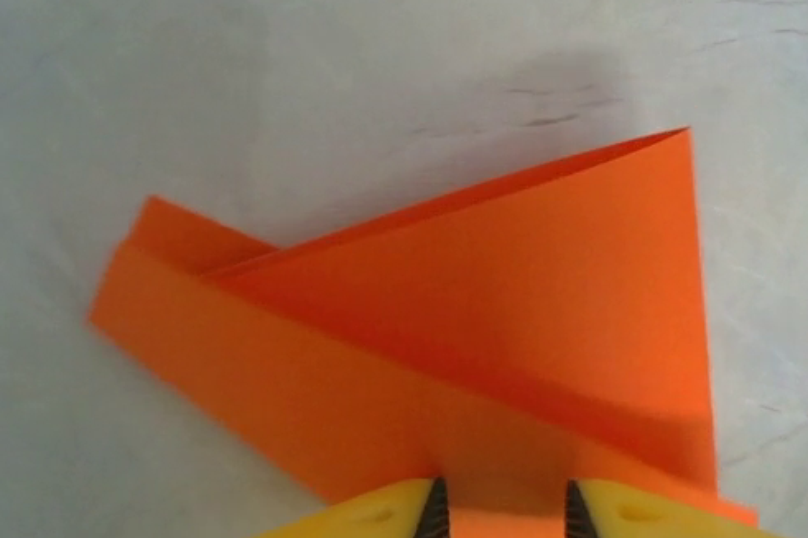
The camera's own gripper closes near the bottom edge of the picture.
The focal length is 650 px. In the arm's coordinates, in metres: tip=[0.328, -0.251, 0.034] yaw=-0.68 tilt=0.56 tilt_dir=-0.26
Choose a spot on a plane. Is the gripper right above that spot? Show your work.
Plane: at (478, 316)
Going straight down, the gripper lands at: (464, 471)
Error right in the image ≈ 0.004 m
Error up in the image ≈ 0.025 m
Image right, in the arm's axes = (cos(yaw), sin(yaw)) = (cos(-0.68), sin(-0.68)) = (0.778, -0.629)
Image up, in the arm's axes = (-sin(yaw), cos(yaw)) = (0.629, 0.778)
Move = error right × image right + error up × image up = 0.004 × (0.778, -0.629) + 0.025 × (0.629, 0.778) = (0.019, 0.017) m
New position = tip + move = (0.328, -0.251) + (0.019, 0.017) = (0.347, -0.234) m
Distance to move = √(0.019² + 0.017²) = 0.025 m
Lined up (within 0.02 m)? 0.025 ≥ 0.02, so no
